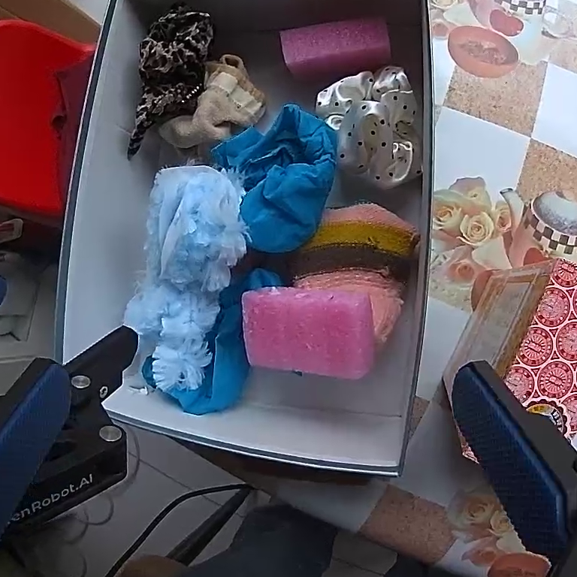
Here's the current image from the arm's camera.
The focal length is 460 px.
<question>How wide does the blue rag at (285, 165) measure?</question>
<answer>5.5 centimetres</answer>
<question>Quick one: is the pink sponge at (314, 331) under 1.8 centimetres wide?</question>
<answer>no</answer>
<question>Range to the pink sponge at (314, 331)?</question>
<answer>23.0 centimetres</answer>
